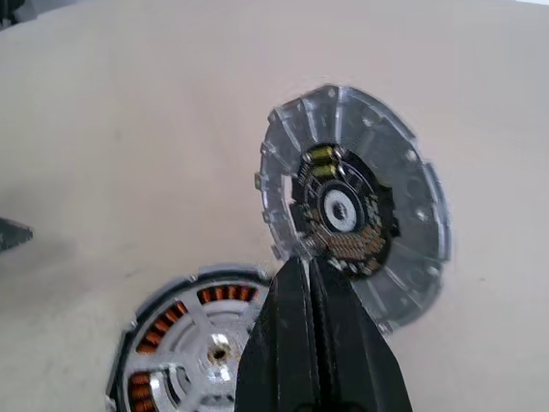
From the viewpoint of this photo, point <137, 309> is 0.202 meters away.
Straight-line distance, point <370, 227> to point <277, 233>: 0.052 meters.
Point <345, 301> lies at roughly 0.077 meters from the camera.
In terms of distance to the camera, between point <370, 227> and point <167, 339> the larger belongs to point <167, 339>.
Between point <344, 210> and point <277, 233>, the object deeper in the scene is point <277, 233>.
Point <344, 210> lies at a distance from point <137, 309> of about 0.127 meters.
